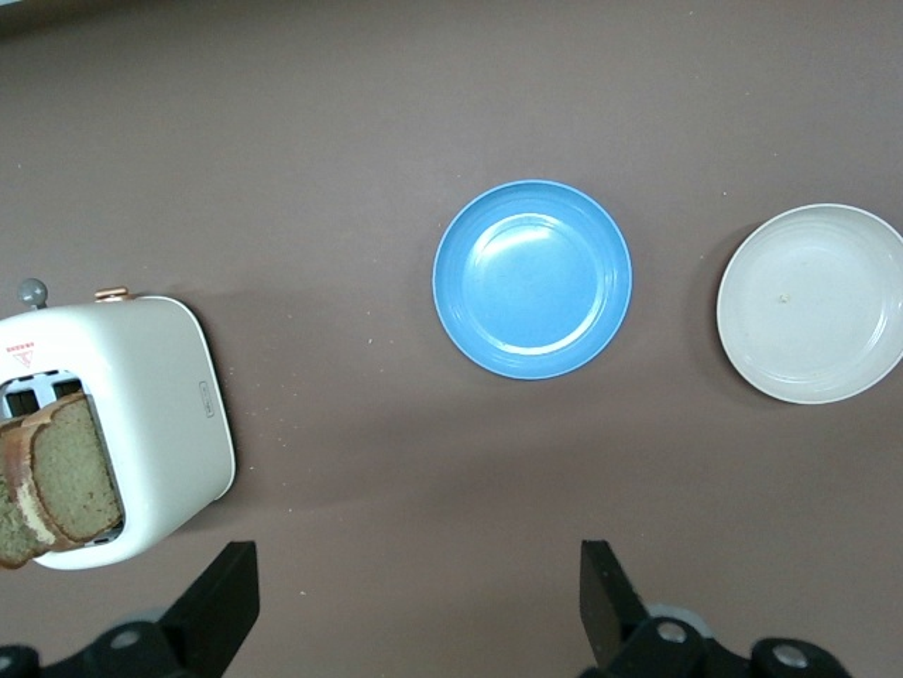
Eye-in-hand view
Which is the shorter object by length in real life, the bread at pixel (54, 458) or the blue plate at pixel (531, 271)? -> bread
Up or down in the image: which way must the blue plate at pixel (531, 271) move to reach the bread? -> down
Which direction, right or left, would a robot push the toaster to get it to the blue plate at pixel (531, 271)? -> right
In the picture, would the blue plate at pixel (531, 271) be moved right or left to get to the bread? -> left
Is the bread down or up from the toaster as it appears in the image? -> down
